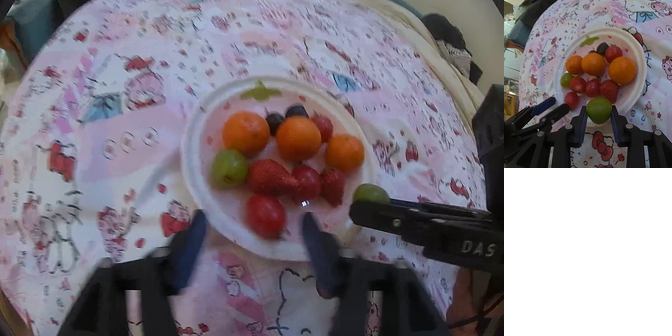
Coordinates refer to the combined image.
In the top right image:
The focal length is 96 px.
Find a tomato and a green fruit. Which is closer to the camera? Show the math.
Tomato: pixel (571, 100), depth ≈ 17.4 cm
Green fruit: pixel (598, 110), depth ≈ 10.4 cm
Comparison: 10.4 < 17.4
Closer to the camera: green fruit
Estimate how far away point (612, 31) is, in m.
0.170
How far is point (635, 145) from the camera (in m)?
0.053
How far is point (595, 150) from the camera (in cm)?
14.5
